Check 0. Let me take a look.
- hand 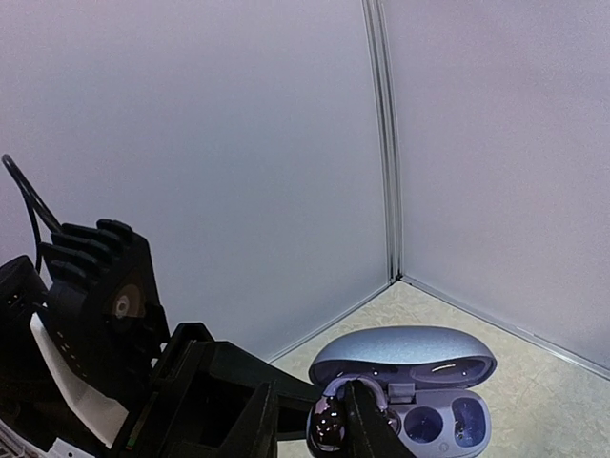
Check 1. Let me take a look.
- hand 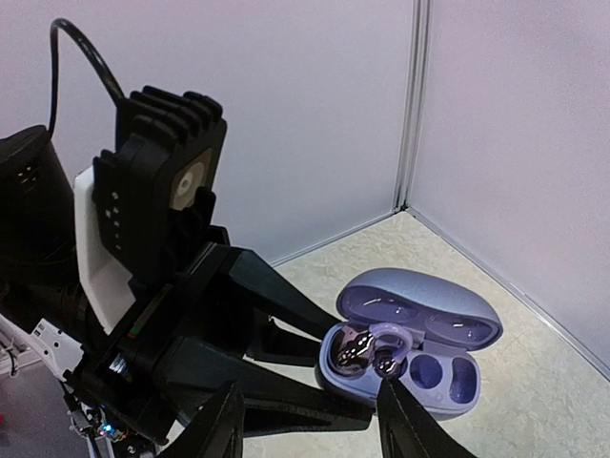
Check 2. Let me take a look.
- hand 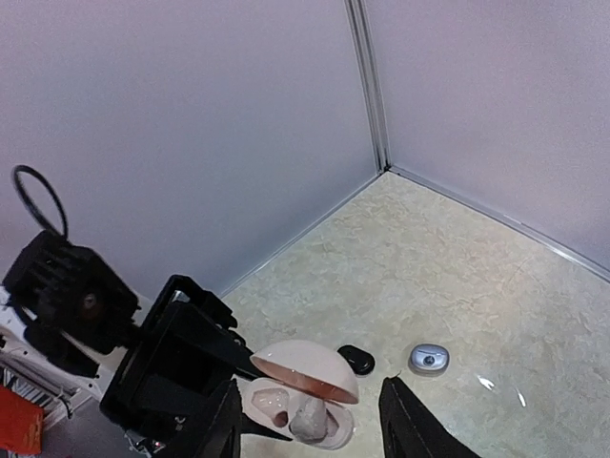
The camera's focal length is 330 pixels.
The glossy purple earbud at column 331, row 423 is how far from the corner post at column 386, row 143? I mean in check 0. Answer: 71.0 centimeters
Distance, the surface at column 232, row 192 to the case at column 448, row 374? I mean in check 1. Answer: 53.3 centimeters
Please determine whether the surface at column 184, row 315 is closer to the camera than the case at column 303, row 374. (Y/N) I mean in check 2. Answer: N
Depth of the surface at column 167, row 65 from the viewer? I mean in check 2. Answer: 45.6 centimeters
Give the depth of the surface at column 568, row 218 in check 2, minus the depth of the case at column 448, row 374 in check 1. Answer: 40.2 centimeters
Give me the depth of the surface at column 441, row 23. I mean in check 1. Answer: 54.7 centimeters
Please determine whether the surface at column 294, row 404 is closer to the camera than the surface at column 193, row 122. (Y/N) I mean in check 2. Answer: Y
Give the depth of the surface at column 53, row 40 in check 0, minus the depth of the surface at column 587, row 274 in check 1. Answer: -13.7 centimeters
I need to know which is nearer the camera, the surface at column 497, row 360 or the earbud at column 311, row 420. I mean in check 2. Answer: the earbud at column 311, row 420
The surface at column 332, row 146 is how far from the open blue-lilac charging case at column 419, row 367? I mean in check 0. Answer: 59.5 centimeters
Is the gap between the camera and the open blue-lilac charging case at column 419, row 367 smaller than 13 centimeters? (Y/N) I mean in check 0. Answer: Y
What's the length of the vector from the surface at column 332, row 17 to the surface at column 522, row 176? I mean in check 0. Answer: 47.7 centimeters
